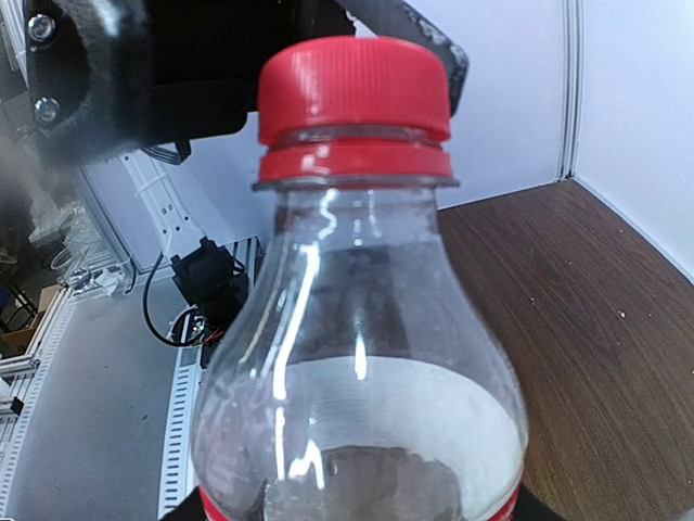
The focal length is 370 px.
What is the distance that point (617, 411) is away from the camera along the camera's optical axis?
32.5 centimetres

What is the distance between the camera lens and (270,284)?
65 millimetres

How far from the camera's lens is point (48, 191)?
93.9 cm

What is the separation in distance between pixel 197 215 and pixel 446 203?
19.54 inches

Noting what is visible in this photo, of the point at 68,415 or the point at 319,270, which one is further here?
the point at 68,415

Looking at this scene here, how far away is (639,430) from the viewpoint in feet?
0.976

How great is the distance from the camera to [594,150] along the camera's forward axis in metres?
0.638

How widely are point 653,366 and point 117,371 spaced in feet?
2.604

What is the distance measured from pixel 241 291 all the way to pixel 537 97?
0.680 metres

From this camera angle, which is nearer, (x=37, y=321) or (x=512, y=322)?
(x=512, y=322)

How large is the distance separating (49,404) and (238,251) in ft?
1.581

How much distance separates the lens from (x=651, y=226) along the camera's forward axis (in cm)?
52.8

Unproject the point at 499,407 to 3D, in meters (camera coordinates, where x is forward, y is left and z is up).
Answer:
(0.060, -0.027, -0.027)

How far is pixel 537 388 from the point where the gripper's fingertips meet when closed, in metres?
0.375

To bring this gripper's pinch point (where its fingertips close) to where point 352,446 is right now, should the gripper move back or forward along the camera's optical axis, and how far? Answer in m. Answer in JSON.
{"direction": "back", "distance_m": 0.040}

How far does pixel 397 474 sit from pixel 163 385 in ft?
1.761

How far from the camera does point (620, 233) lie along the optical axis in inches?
21.49

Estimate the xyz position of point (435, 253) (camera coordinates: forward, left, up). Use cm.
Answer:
(6.6, -1.5, 0.1)

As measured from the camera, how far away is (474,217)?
661mm

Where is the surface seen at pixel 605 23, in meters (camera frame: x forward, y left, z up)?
(0.474, -0.472, 0.437)

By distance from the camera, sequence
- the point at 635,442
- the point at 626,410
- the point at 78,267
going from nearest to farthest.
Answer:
the point at 635,442 < the point at 626,410 < the point at 78,267

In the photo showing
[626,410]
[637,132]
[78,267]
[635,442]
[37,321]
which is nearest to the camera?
[635,442]

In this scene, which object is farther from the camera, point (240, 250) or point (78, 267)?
point (78, 267)

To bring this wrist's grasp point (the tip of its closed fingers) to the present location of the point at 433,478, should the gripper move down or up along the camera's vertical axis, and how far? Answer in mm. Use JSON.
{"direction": "up", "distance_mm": 20}

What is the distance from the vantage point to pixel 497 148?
2.286 ft

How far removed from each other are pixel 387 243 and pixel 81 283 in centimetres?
93.5

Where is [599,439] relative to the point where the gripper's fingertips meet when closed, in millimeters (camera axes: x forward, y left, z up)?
(217, -271, -145)
